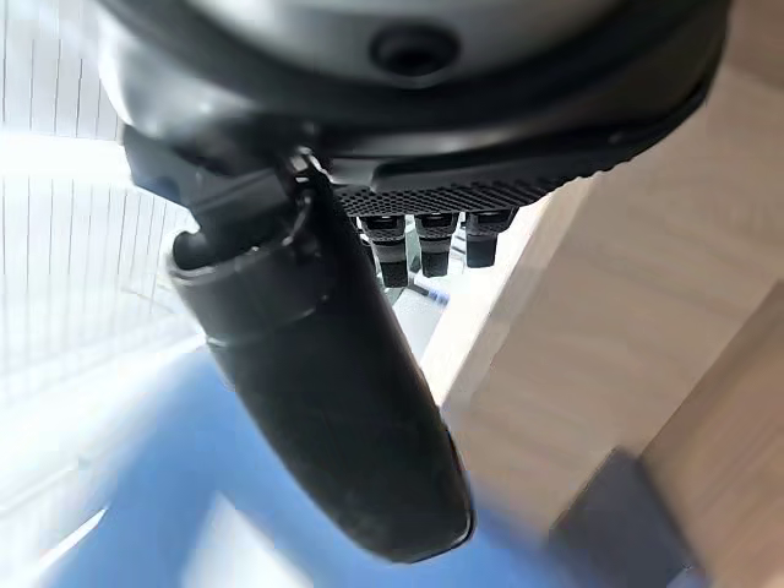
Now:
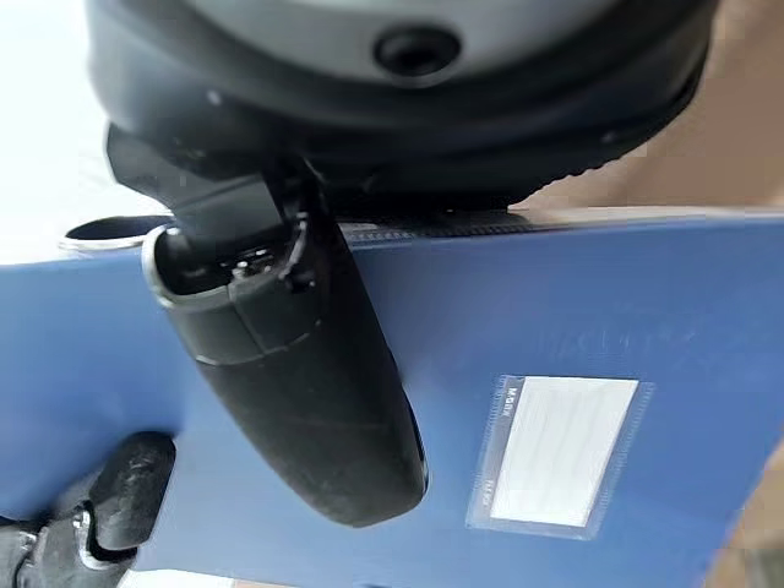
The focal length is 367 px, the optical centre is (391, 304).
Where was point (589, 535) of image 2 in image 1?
out of view
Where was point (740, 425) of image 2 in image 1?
out of view
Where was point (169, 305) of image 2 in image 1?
moved
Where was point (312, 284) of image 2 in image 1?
on the gripper
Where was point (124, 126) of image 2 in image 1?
on the gripper
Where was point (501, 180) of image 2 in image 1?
on the gripper
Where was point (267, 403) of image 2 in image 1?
on the gripper
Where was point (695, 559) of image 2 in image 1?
out of view
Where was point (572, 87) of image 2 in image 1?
on the gripper
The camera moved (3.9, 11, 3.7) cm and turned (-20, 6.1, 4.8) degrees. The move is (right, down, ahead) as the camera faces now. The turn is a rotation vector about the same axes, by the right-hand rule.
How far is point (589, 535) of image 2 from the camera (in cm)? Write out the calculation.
Same point in image 1: out of view, so can't triangulate
Depth: about 14.5 cm
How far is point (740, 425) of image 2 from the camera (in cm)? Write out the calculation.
Same point in image 1: out of view, so can't triangulate
Depth: about 11.3 cm
